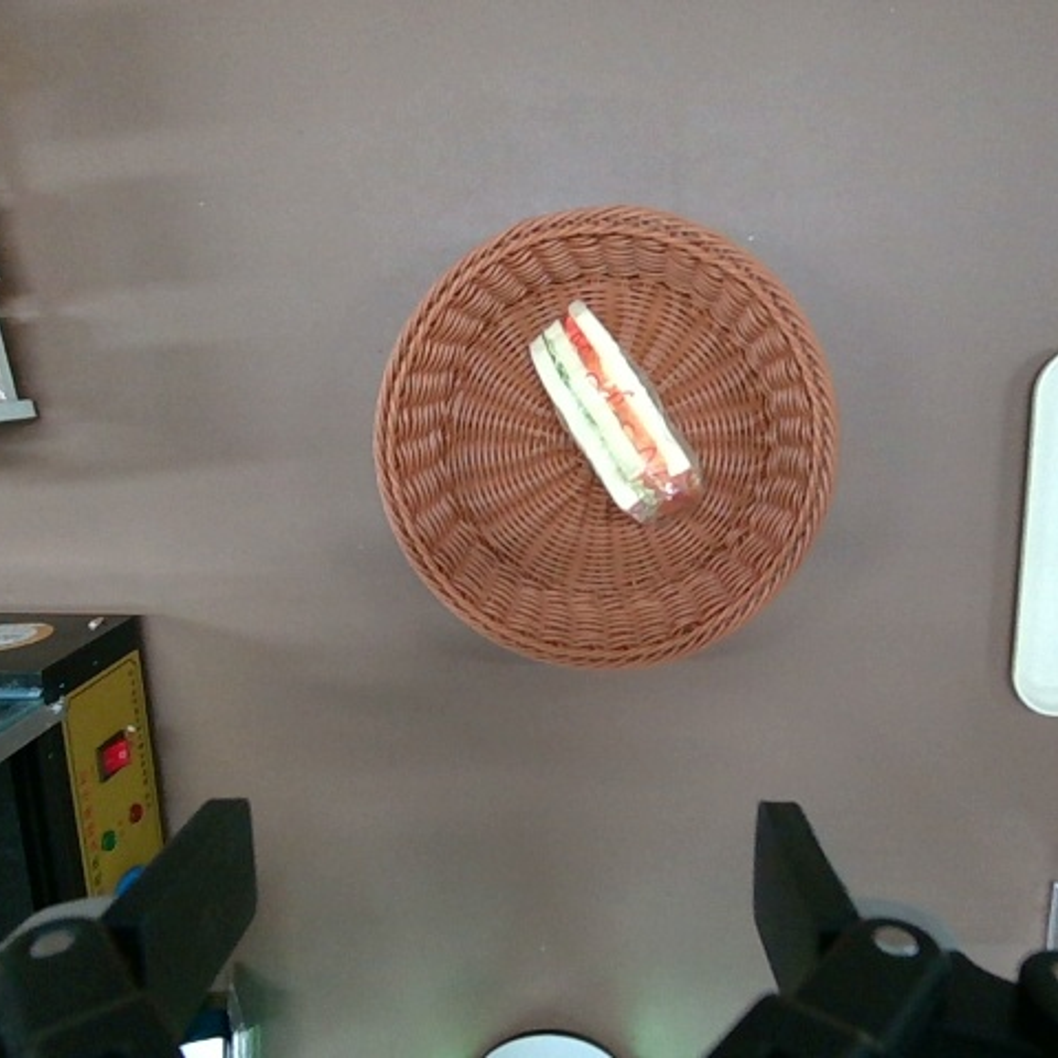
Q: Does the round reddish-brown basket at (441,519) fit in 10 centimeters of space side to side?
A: no
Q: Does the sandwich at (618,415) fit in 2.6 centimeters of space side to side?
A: no
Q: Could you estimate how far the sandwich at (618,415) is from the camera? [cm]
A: The sandwich at (618,415) lies at roughly 49.0 centimeters from the camera.
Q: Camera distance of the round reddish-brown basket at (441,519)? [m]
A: In this image, the depth of the round reddish-brown basket at (441,519) is roughly 0.585 meters.
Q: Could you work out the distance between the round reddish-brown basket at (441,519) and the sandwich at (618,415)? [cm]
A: The real-world distance between the round reddish-brown basket at (441,519) and the sandwich at (618,415) is approximately 16.0 centimeters.
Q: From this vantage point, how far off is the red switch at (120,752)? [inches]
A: Relative to the camera, the red switch at (120,752) sits at a depth of 23.7 inches.
